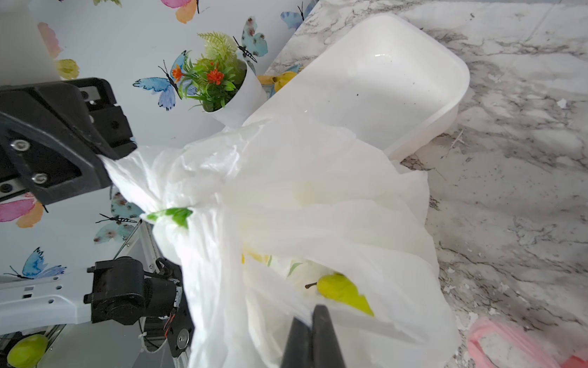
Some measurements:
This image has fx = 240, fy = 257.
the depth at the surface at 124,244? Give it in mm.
691
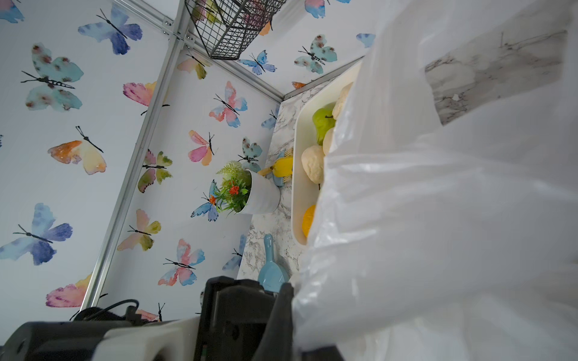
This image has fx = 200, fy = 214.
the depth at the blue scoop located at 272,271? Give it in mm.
560
